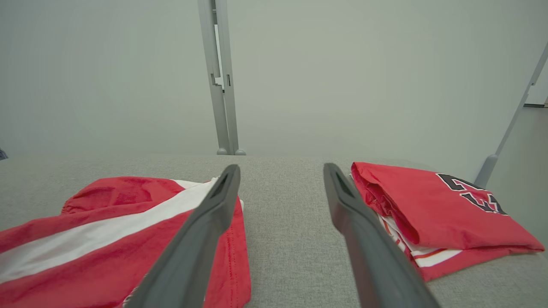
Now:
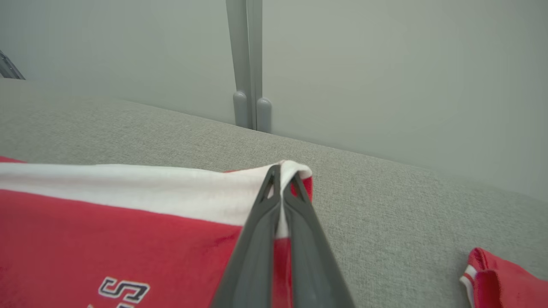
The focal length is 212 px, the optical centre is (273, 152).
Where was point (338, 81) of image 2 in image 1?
[285, 128]
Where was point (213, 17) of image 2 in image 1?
[201, 103]
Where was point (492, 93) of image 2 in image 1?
[370, 118]
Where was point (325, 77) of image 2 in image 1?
[277, 127]
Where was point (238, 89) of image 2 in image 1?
[220, 147]
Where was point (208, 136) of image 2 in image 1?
[222, 156]
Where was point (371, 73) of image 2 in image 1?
[303, 120]
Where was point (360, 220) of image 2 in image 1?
[306, 168]
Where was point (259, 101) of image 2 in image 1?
[237, 152]
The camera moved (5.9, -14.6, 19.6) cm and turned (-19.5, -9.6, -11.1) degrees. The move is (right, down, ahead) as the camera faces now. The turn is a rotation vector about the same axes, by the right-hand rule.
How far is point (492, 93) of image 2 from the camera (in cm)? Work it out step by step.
In image 1: (370, 118)
Lens distortion: too large to triangulate
Depth by eye ≈ 37.4 cm
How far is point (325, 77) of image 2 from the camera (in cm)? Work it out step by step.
In image 1: (277, 127)
Lens distortion: small
Without the rotation = (277, 127) rotated by (19.5, 9.6, 11.1) degrees = (329, 52)
Disparity in y = 52 - 77 = -25 px
Pixels from centre = 52 - 152 = -100 px
Depth = (focal length · move down - pixels from centre · move ahead) / disparity = (212 · (-14.6) - (-100) · 19.6) / (-25) = (-3095.2 - (-1960)) / (-25) = -1135.2 / (-25) = 45.4 cm
